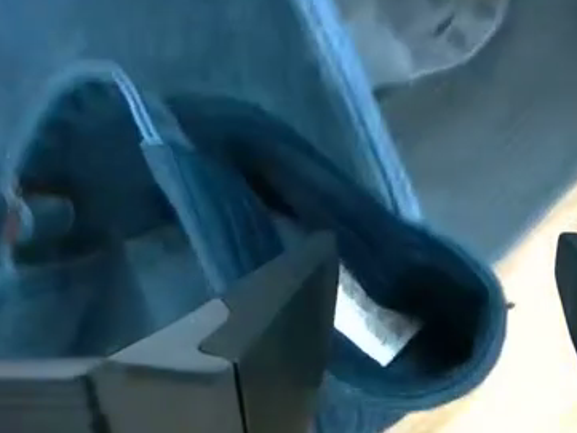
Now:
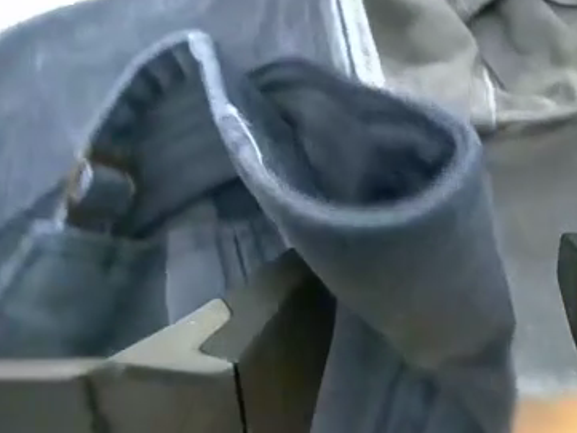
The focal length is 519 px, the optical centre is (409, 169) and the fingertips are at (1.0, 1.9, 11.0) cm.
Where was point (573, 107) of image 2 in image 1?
[465, 51]
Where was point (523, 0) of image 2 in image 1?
out of view
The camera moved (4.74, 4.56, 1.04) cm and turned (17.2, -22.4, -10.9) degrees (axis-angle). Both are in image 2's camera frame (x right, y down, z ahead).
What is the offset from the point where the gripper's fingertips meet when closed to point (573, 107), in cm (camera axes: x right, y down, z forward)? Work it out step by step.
In image 1: (465, 51)
Lens distortion: small
Corrected for the turn = (465, 51) rotated by (-17.2, 22.4, 10.9) degrees = (697, 240)
Parallax in y = 240 - 107 = 133 px
Pixels from centre = 240 - 169 = 71 px
Depth = (focal length · move down - pixels from centre · move ahead) / parallax = (519 · 4.56 - 71 · 1.04) / 133 = (2366.64 - 73.84) / 133 = 2292.8 / 133 = 17.2 cm
Right of the camera = (x - centre x) · depth / focal length = (573 - 409) · 17.2 / 519 = 5.4 cm
Down from the camera = (y - centre y) · depth / focal length = (107 - 169) · 17.2 / 519 = -2.1 cm
From the fingertips = (right, down, depth) - fingertips = (5.4, -2.1, 17.2) - (1.0, 1.9, 11.0) = (4.4, -4.0, 6.2) cm
Between the fingers? no
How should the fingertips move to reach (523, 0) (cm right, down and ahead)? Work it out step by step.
In image 1: out of view, so can't triangulate
Depth ≈ 19.2 cm
Right of the camera = (x - centre x) · depth / focal length = (523 - 409) · 19.2 / 519 = 4.2 cm
Down from the camera = (y - centre y) · depth / focal length = (0 - 169) · 19.2 / 519 = -6.3 cm
From the fingertips = (right, down, depth) - fingertips = (4.2, -6.3, 19.2) - (1.0, 1.9, 11.0) = (3.2, -8.2, 8.2) cm
Between the fingers? no
